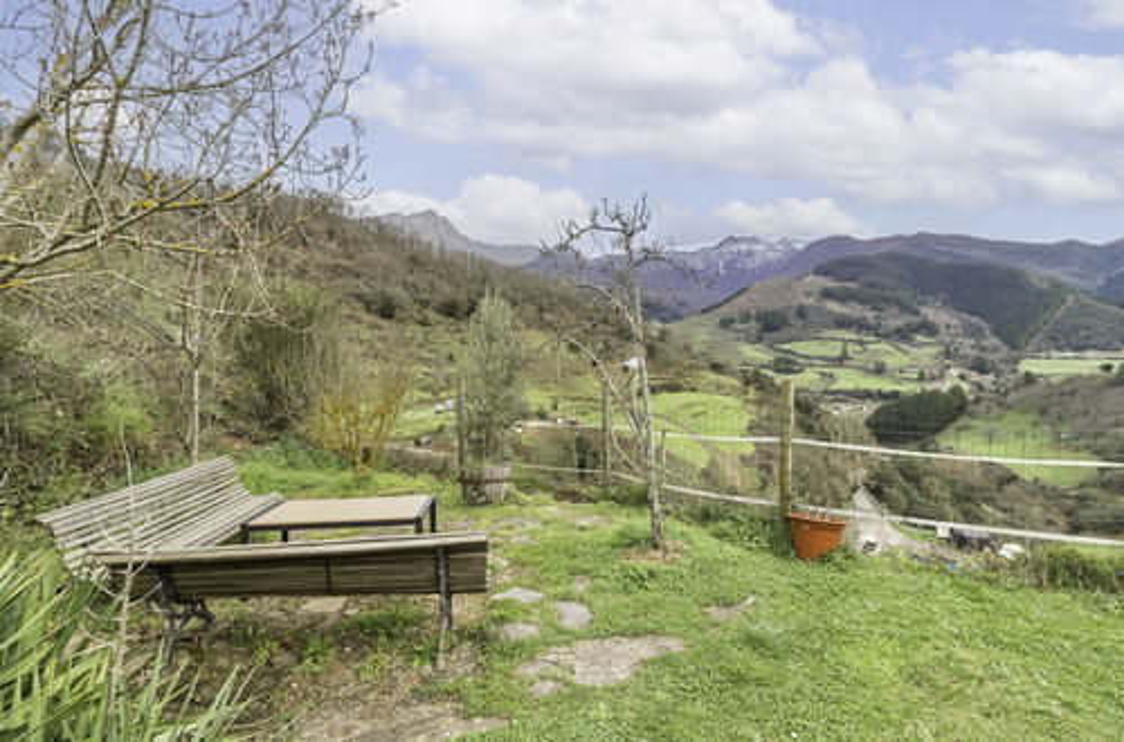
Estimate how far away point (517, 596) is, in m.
4.555
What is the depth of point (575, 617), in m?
4.211
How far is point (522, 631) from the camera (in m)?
3.915
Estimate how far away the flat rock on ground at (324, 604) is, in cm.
442.4
